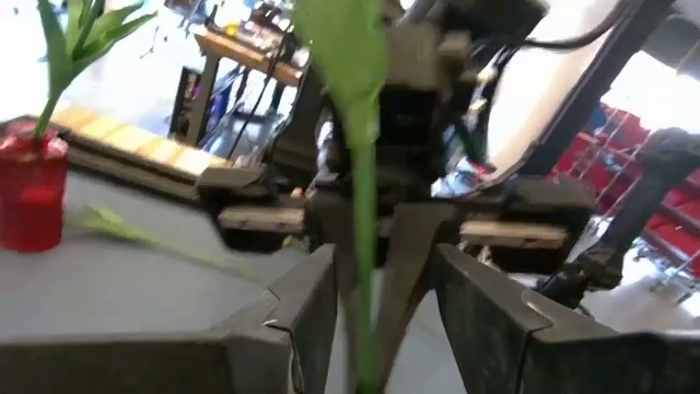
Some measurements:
**Question:** Which way should the wrist camera pan, right or left, to push the long leaf near (57, 49) out of the image soonest?
A) right
B) left
**Answer:** A) right

**Question:** If you convert top-origin pixel y to y-up coordinates using y' = height - y, which has the larger y', the long leaf near (57, 49) or the stem near (45, 118)?
A) the long leaf
B) the stem
**Answer:** A) the long leaf

**Question:** If a level laser beam moves downward across the image from its top, which of the stem near (45, 118) or the long leaf near (57, 49) does it cross first?
A) the stem
B) the long leaf
**Answer:** B) the long leaf

